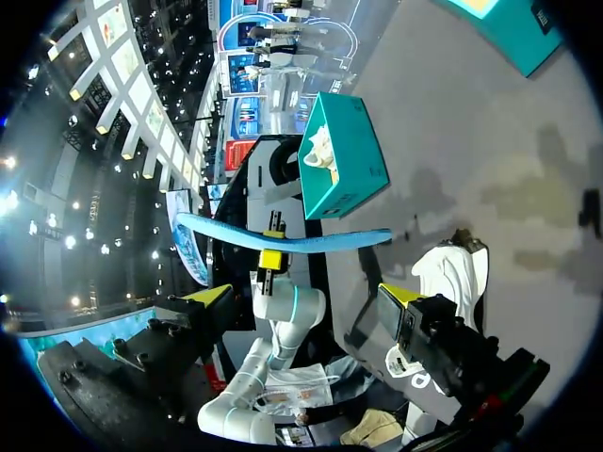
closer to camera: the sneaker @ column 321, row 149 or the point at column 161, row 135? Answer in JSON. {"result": "sneaker @ column 321, row 149"}
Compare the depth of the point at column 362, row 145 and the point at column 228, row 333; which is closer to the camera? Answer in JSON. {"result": "point at column 362, row 145"}
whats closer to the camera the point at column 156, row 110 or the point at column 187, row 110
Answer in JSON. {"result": "point at column 156, row 110"}
